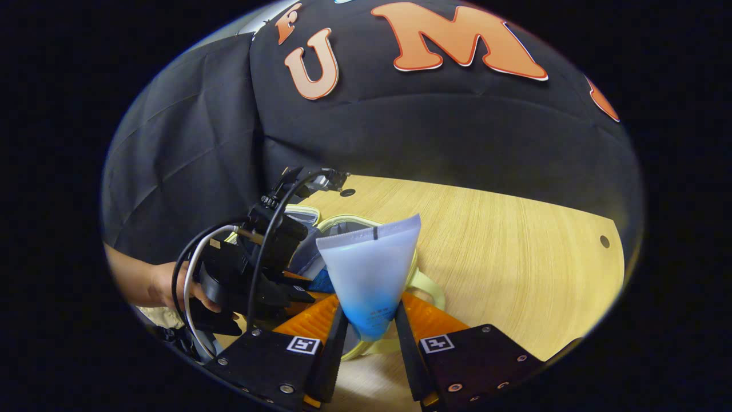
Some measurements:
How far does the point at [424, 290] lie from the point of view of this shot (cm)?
25.8 centimeters
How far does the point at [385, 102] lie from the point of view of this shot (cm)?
40.6 centimeters
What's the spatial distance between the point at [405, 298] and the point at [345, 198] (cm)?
49.7 centimeters
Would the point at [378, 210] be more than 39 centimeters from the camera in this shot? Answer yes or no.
Yes
